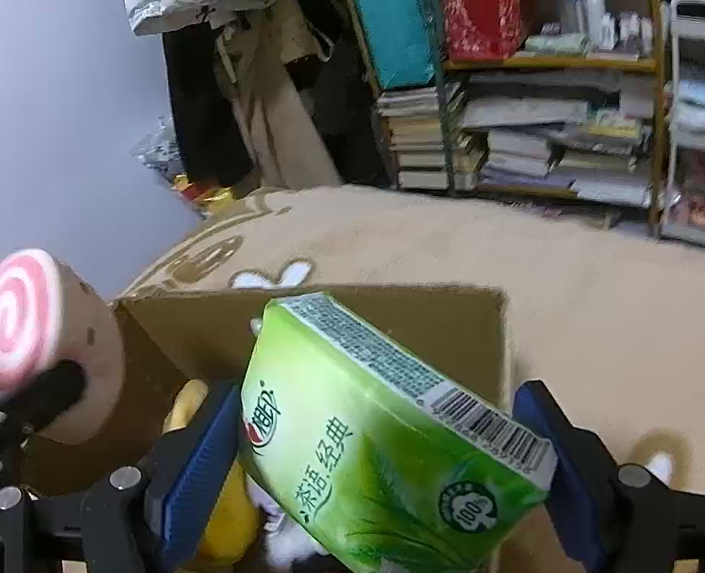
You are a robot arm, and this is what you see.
Input: What is the distance between the camera and the green tissue pack @ (387, 456)? Round it.
Output: 8 centimetres
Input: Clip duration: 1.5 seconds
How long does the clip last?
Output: The clip lasts 1.5 seconds.
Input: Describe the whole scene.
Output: A gripper with dark jaws and blue pads holds a green package with Chinese writing over an open cardboard box. The box sits on a beige, patterned fabric surface, and a round object with a pink and white spiral is at the left. Behind are hanging clothes, a pale wall and shelves crowded with books and papers.
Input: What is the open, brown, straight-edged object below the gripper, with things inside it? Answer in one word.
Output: Box
Input: How far does pixel (212, 550) sit from the green tissue pack @ (387, 456)? Round it.
Output: 17 centimetres
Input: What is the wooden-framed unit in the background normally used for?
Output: Storing books and other items
